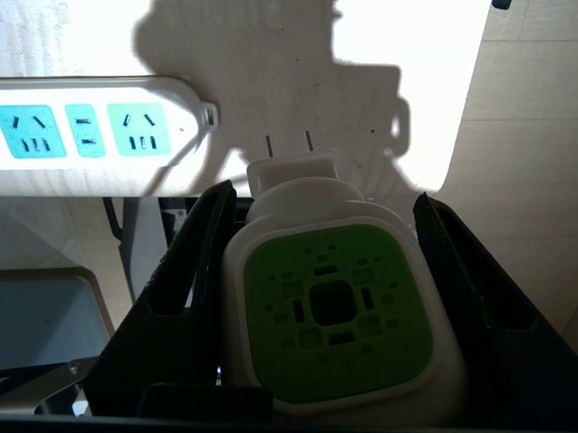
The estimated depth of the white power strip at (59, 125) from the camera is 26 cm.
Comparing how far the spot at pixel (312, 33) and the spot at pixel (530, 33) are from the camera, the nearer is the spot at pixel (312, 33).
The spot at pixel (520, 191) is at a depth of 115 cm.
When the spot at pixel (509, 236) and the spot at pixel (363, 32) are compared by distance to the camera, the closer is the spot at pixel (363, 32).
The depth of the spot at pixel (222, 95) is 26 cm.
The image puts the spot at pixel (522, 124) at a depth of 104 cm.
distance from the white power strip at (59, 125) to the spot at pixel (509, 236) is roughly 132 cm
